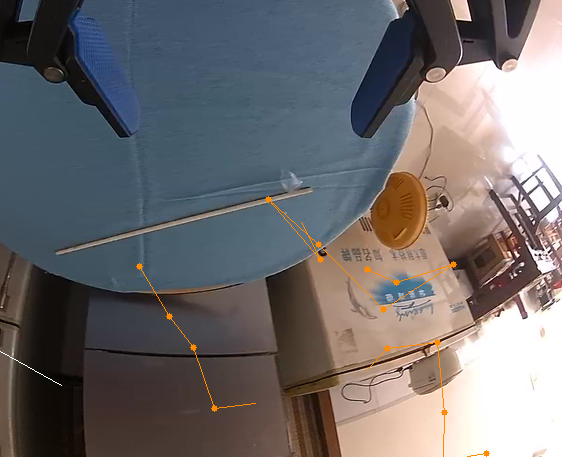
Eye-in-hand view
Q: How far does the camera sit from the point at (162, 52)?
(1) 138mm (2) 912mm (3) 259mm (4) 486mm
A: 3
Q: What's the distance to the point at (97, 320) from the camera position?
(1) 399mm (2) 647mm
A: 2
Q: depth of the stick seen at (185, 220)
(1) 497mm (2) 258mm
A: 1
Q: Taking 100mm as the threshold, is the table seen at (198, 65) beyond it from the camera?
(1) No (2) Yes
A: 2
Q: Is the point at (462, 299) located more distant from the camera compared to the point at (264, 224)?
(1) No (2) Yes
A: 2
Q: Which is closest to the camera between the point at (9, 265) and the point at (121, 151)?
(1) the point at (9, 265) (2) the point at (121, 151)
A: 2
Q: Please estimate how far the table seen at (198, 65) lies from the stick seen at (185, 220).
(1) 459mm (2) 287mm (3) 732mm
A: 2
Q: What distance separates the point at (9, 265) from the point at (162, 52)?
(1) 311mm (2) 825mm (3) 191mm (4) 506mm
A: 2
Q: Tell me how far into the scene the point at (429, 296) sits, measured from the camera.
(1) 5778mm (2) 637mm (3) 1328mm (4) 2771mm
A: 3
